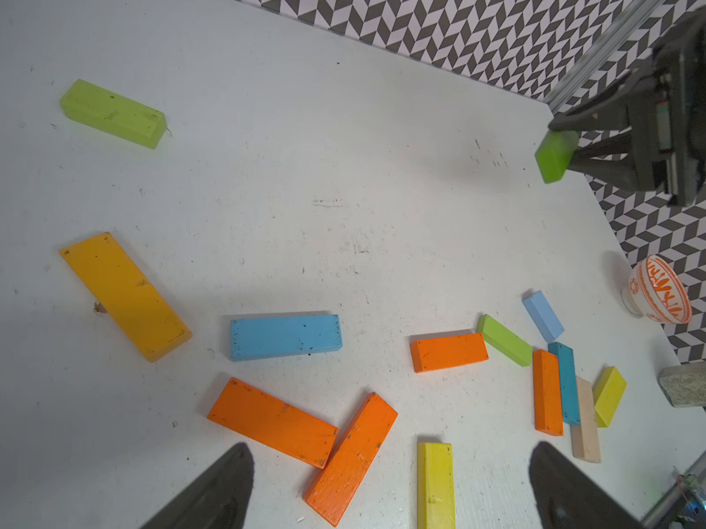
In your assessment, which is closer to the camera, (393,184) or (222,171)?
(222,171)

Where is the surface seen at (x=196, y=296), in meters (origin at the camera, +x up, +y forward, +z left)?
(-0.025, 0.248, 0.124)

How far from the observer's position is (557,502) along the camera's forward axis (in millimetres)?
68

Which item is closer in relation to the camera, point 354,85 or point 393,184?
point 393,184

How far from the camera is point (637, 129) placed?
19.2 cm

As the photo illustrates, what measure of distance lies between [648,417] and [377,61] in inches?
25.67

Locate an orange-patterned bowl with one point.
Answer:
(659, 290)

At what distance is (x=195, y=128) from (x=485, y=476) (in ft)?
1.397

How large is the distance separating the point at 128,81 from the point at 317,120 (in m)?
0.186

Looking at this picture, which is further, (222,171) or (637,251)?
(637,251)

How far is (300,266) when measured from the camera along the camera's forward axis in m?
0.291

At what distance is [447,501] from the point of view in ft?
0.759

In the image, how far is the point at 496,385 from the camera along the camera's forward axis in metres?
0.313

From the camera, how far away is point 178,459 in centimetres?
20.0

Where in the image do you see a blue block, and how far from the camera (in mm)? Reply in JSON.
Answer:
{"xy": [286, 336], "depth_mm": 247}

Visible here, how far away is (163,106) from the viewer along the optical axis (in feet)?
1.032

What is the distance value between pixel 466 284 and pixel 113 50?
17.08 inches

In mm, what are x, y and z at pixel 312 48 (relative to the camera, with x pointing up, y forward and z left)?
(287, 447, 54)

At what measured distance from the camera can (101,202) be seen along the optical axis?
256mm
